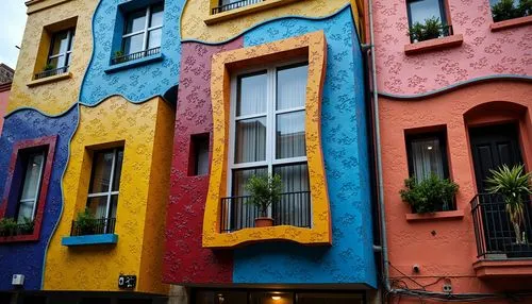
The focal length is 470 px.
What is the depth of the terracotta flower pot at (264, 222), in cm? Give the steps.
Opposite edges: (255, 222), (273, 221)
Physical size ~ 34.9 cm
Apparent size = sqrt((273 - 255)**2 + (222 - 221)**2) = 18 px
Distance from the camera = focal length * physical size / apparent size = 470 * 34.9 / 18 = 911.3 cm
